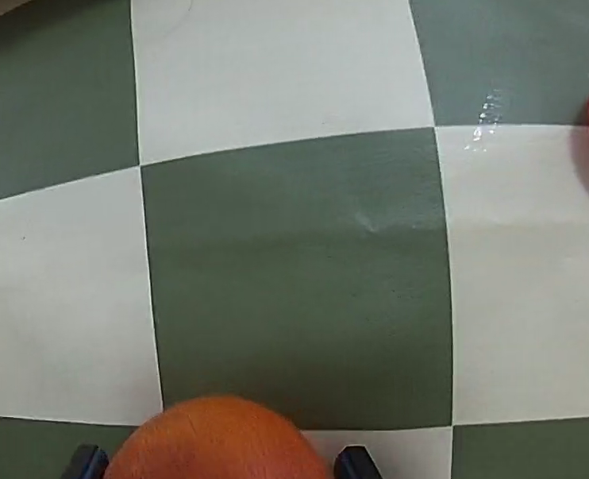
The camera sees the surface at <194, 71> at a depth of 0.130 m.
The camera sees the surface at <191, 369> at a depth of 0.125 m.
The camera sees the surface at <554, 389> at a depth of 0.108 m.
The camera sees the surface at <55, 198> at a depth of 0.136 m.
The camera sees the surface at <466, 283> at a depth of 0.114 m.
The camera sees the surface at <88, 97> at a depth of 0.136 m.
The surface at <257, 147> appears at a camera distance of 0.125 m.
